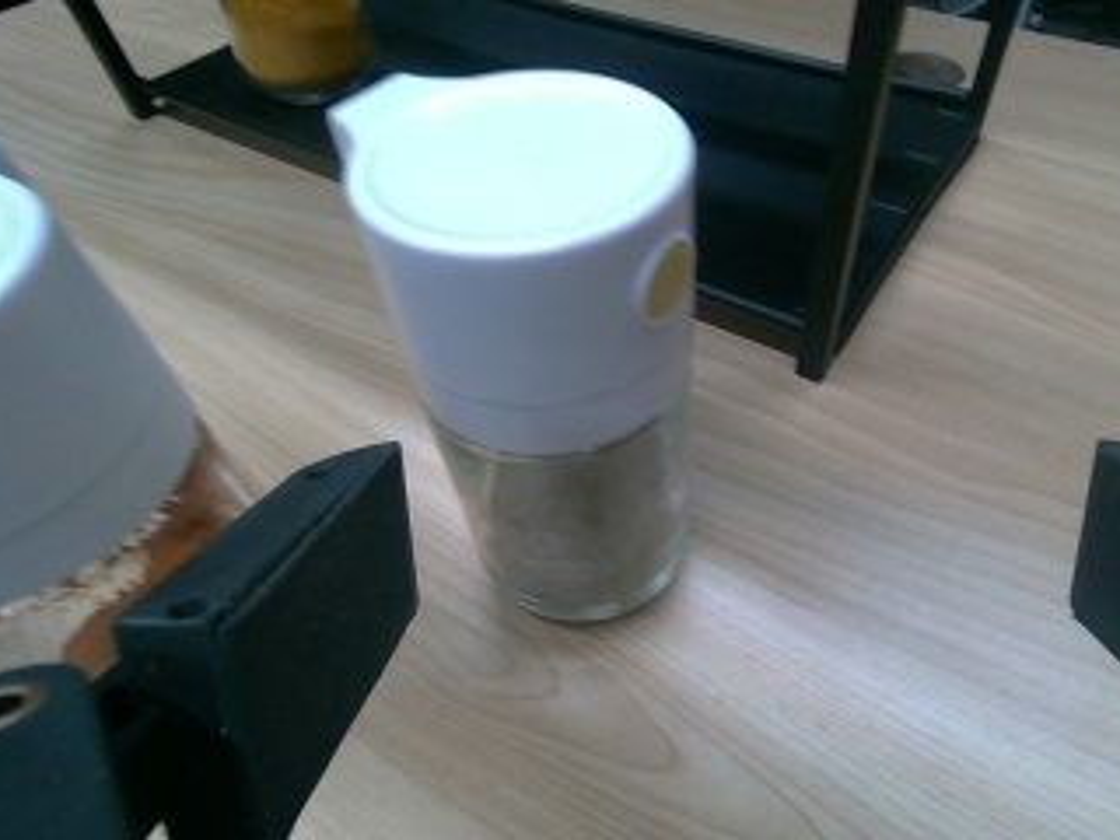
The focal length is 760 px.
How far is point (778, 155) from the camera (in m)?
0.35
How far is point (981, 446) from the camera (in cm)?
25.2
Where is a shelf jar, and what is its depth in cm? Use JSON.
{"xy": [302, 40], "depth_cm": 35.5}
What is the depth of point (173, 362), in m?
0.28
